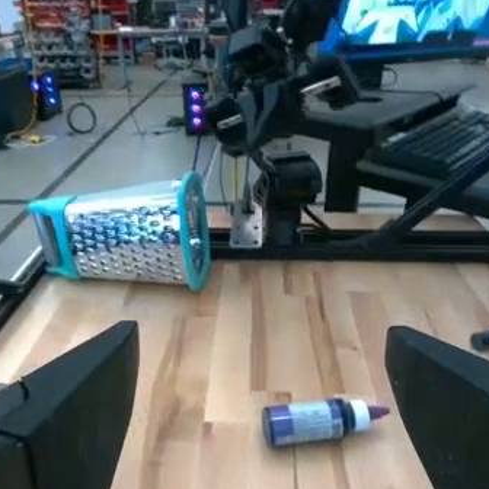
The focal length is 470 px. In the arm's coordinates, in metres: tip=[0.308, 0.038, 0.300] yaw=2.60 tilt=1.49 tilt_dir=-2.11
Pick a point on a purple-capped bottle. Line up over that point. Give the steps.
Purple-capped bottle: at (301, 422)
Where the gripper would land: below the image
Offset right in the image ≈ 0.053 m
Offset up in the image ≈ 0.234 m
Image right, in the arm's axes = (cos(yaw), sin(yaw)) = (cos(2.60), sin(2.60)) = (-0.857, 0.516)
Image up, in the arm's axes = (-sin(yaw), cos(yaw)) = (-0.516, -0.857)
Move = offset right · image right + offset up · image up = 0.053 · (-0.857, 0.516) + 0.234 · (-0.516, -0.857) = (-0.166, -0.173) m
Goal = tip + move = (0.308, 0.038) + (-0.166, -0.173) = (0.142, -0.135) m
Length of the move = √((-0.166)² + (-0.173)²) = 0.240 m
Lined up before moving (within 0.02 m)? 0.240 ≥ 0.02, so no
